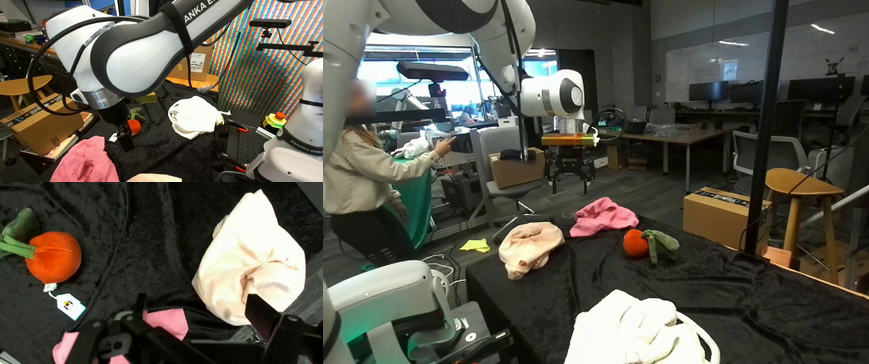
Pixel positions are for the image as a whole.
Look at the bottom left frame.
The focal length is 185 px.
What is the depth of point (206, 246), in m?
0.344
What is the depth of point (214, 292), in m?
0.300
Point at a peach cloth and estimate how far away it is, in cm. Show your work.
Position in the image: (252, 255)
Endpoints: (199, 297), (290, 234)
Apparent span = sqrt((290 - 199)^2 + (297 - 234)^2) = 111 px
True span: about 18.7 cm
Distance = focal length * true span / apparent span = 185 * 18.7 / 111 = 31.2 cm
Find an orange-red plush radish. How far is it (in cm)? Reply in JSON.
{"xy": [54, 257], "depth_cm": 26.6}
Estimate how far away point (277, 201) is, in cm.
34.4
